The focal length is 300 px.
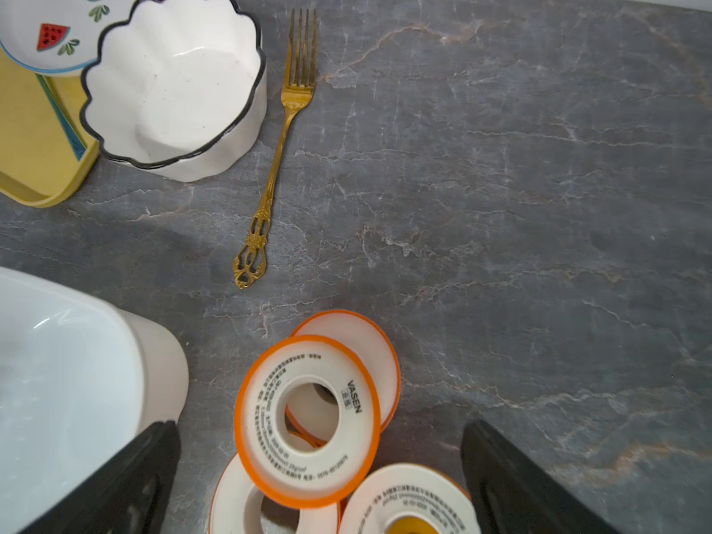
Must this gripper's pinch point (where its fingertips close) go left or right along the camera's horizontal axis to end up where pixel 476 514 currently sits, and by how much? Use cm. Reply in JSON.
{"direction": "right", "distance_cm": 4.6}

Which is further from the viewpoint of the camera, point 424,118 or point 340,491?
point 424,118

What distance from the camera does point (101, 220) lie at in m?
0.222

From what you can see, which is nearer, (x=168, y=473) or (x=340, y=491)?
(x=168, y=473)

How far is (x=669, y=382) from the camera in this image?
0.644 feet

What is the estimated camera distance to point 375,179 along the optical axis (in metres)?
0.225

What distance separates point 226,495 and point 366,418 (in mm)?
90

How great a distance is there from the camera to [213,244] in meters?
0.216

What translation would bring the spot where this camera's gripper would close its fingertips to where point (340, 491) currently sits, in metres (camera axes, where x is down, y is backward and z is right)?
(0.041, -0.036, 0.004)

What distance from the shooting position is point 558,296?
0.678 feet

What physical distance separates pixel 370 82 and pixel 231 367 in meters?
0.229

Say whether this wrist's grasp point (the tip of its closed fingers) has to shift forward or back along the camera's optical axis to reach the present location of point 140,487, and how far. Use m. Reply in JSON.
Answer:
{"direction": "back", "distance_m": 0.025}

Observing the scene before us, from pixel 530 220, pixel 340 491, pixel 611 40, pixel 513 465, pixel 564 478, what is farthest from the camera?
pixel 611 40

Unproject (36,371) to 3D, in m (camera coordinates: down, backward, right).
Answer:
(0.073, -0.193, -0.237)

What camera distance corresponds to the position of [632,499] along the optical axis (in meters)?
0.184

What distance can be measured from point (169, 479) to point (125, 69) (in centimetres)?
27.9

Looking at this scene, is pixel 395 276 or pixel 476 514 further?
pixel 395 276

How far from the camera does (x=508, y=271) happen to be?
0.210m

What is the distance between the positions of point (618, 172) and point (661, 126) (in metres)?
0.043

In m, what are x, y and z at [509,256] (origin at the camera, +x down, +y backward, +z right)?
(-0.006, -0.212, 0.099)

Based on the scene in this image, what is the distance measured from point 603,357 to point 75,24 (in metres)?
0.492

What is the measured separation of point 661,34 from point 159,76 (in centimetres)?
38.6

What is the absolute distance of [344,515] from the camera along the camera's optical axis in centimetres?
14.5

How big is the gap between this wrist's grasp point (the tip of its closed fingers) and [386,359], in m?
0.086

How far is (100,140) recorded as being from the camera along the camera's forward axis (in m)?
0.189

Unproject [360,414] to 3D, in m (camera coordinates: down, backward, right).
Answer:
(0.065, -0.143, 0.001)

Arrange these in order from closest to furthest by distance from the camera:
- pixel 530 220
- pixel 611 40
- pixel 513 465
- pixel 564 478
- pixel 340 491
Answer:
pixel 513 465 < pixel 340 491 < pixel 564 478 < pixel 530 220 < pixel 611 40
